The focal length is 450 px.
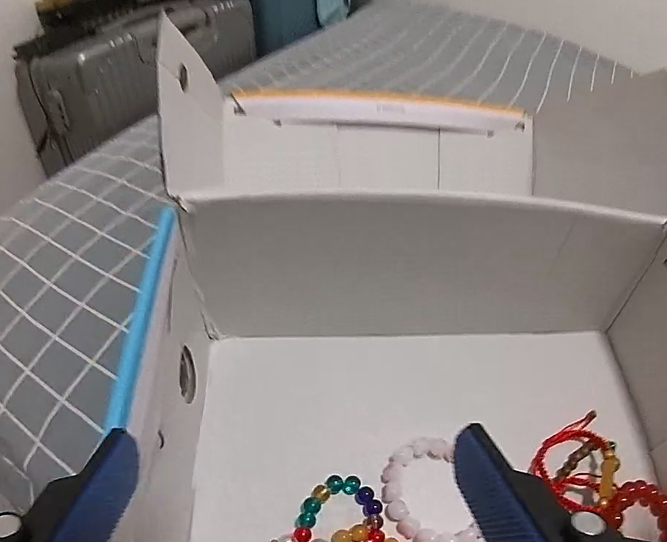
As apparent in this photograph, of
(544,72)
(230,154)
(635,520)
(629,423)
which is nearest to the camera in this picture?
(635,520)

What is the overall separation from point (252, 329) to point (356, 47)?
78.1 cm

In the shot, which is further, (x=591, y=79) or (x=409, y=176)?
(x=591, y=79)

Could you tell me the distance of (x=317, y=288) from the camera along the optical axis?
28.4 cm

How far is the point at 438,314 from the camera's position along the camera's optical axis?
0.307 meters

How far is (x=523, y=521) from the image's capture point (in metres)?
0.072

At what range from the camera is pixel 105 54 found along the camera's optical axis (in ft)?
1.909

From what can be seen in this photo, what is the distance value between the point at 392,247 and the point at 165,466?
6.84 inches

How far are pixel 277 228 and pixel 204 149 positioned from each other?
13.6 centimetres

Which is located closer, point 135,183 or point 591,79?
point 135,183

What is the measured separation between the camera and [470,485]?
0.099 meters

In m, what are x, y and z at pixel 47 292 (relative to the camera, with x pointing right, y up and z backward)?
(-0.246, -0.013, -0.334)

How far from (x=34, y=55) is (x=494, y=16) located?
1.107 metres

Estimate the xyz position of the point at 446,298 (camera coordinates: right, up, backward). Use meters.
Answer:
(0.076, -0.018, -0.298)

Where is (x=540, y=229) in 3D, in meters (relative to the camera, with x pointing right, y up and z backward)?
(0.130, 0.028, -0.261)

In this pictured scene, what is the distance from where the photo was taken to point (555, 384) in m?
0.297

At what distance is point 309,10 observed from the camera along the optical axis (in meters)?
0.965

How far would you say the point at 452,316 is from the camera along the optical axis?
0.311m

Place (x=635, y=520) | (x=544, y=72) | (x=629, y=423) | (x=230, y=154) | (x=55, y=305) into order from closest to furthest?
1. (x=635, y=520)
2. (x=629, y=423)
3. (x=55, y=305)
4. (x=230, y=154)
5. (x=544, y=72)

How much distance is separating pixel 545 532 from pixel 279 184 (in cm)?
42.1

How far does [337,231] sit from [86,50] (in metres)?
0.598

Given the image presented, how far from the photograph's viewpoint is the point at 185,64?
0.277m

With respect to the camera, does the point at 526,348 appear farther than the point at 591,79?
No
